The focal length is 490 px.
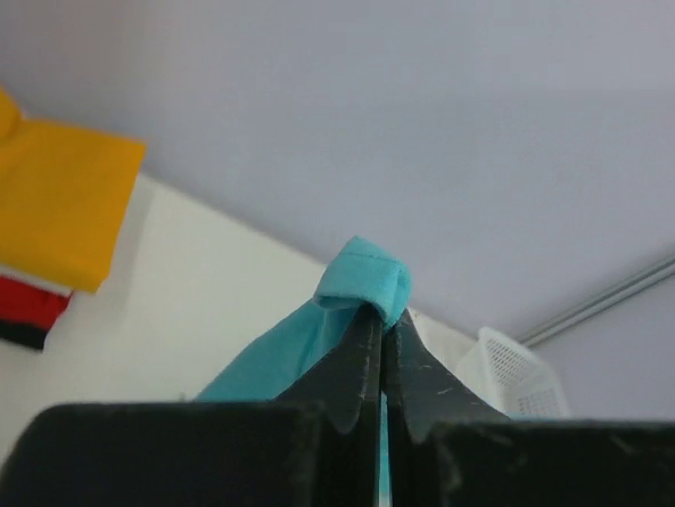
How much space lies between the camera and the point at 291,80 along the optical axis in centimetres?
64.0

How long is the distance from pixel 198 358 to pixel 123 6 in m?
0.415

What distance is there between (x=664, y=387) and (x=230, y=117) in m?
0.867

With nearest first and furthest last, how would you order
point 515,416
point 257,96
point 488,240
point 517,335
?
point 257,96 < point 488,240 < point 515,416 < point 517,335

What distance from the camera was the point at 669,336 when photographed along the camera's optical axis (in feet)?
2.839

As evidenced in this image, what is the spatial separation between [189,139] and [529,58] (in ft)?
1.545

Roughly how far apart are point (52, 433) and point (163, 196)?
72.9cm

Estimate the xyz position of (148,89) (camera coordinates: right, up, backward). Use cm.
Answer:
(-23.9, 20.9, -64.8)

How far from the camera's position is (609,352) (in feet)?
3.109

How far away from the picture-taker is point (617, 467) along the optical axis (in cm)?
2.9

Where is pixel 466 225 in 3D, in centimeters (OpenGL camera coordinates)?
(22.2, 4.9, -83.4)

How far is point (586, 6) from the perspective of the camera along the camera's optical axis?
1.856 ft

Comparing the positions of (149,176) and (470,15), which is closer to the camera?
(470,15)

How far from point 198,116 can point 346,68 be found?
210 millimetres

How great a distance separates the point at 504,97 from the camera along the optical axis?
65.5cm

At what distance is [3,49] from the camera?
0.612m

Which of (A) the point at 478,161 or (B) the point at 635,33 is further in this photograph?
(A) the point at 478,161

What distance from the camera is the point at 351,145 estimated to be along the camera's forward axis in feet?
2.339

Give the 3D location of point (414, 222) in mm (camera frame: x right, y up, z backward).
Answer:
(132, 52, -826)

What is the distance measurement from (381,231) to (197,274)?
313 millimetres

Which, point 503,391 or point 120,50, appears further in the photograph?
point 503,391

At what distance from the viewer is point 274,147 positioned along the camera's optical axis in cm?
71.4

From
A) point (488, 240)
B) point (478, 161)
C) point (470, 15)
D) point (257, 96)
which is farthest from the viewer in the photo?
point (488, 240)
